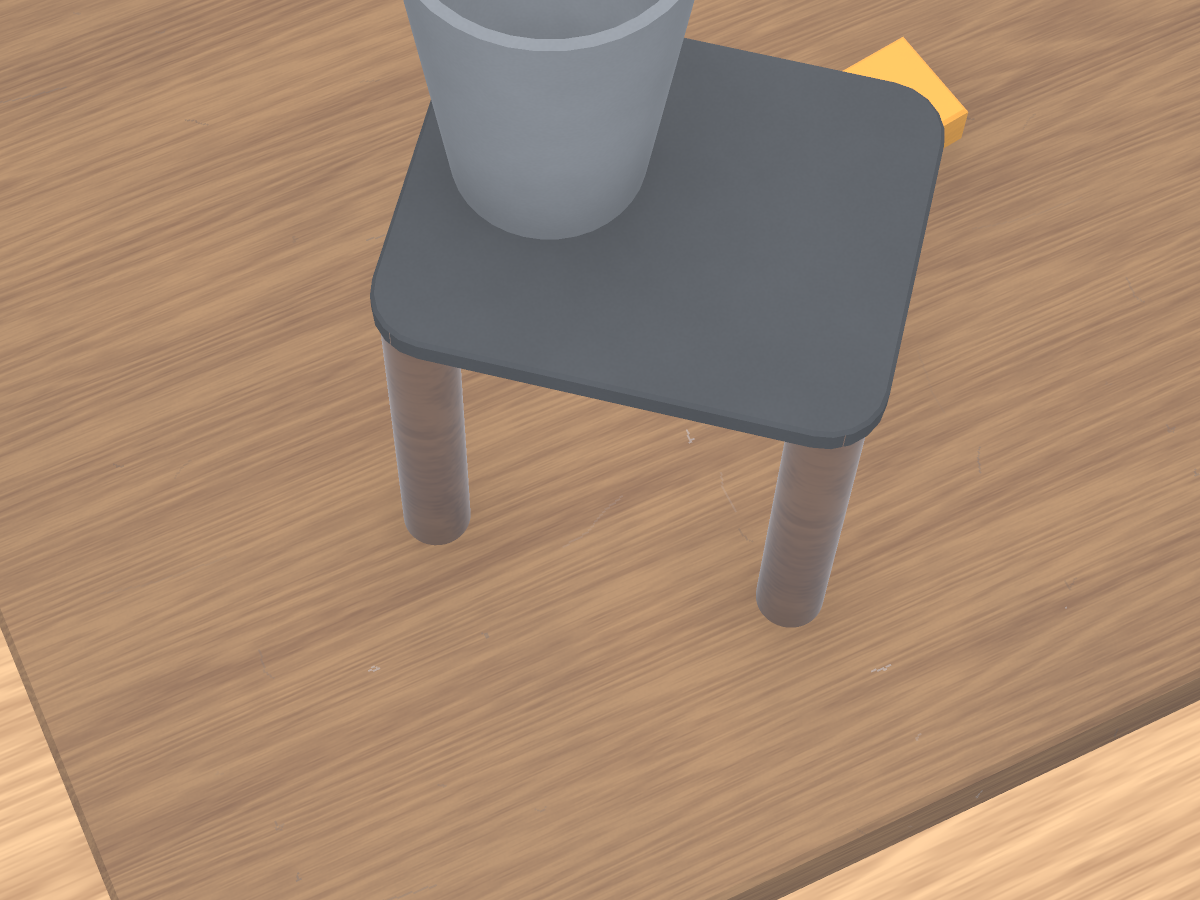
What's the distance to the spot at 412,205 from the camera position, in millimetres? 606 mm.
Say whether the spot at 149,305 is located less than 360 mm from the camera that shot this. Write 1 for yes and 0 for no. 0
how far away is the spot at 577,299 from the camera in this shot
Answer in millimetres. 596 mm.
